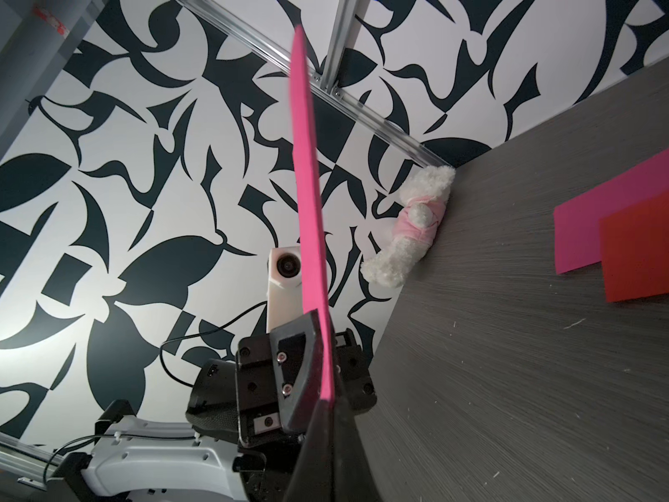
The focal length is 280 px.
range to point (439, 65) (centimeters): 53.0
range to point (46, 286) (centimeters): 62.4
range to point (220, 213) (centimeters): 69.6
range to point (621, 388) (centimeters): 23.5
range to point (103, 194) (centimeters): 64.8
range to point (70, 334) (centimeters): 63.0
